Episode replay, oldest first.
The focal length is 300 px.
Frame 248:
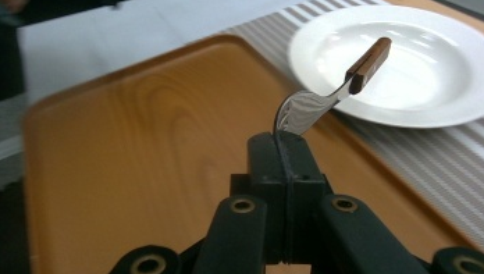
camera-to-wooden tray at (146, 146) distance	29 cm
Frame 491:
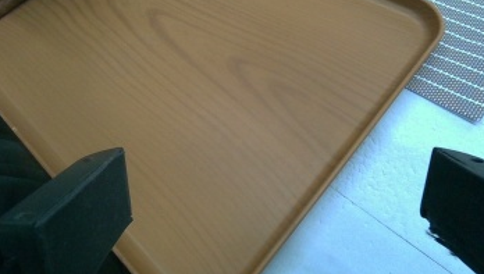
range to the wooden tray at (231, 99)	21 cm
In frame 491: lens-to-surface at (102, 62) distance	25 cm
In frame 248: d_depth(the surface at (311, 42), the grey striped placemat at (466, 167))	9 cm
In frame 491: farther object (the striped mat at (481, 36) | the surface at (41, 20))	The surface at (41, 20)
